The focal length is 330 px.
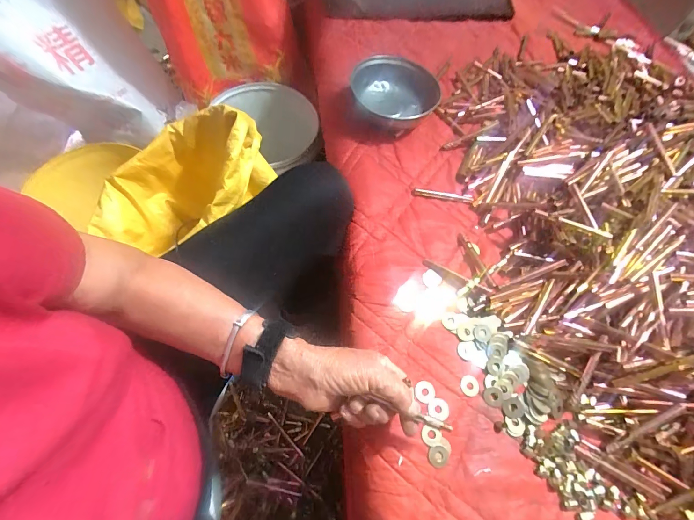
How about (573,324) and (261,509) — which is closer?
(573,324)

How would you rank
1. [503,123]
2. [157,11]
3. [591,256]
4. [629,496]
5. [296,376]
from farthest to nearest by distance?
[157,11]
[503,123]
[591,256]
[629,496]
[296,376]

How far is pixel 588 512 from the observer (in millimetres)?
334

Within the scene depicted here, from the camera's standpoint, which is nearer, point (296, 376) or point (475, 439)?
point (296, 376)

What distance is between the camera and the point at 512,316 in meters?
0.422

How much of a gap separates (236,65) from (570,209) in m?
0.831

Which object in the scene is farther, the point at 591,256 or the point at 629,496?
the point at 591,256

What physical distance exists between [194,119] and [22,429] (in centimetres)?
53.1

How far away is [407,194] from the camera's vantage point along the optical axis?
0.501m

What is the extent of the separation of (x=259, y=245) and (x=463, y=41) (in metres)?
0.633

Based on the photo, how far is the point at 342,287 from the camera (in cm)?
43.9

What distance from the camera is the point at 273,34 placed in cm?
80.1

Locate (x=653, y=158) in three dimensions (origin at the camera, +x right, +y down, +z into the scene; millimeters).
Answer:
(423, -140, 458)

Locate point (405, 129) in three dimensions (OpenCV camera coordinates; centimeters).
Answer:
(9.5, -21.3, 54.1)

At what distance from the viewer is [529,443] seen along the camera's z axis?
14.16 inches

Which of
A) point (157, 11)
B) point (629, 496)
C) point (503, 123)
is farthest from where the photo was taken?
point (157, 11)

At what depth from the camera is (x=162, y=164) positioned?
0.632m

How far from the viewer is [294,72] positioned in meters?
0.848

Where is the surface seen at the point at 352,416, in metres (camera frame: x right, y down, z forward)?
(0.005, 0.152, 0.322)

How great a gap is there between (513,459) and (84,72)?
110.9 cm

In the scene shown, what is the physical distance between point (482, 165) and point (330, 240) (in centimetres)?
26.4

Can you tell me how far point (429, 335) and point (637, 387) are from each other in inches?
9.12

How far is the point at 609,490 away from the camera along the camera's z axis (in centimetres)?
34.7
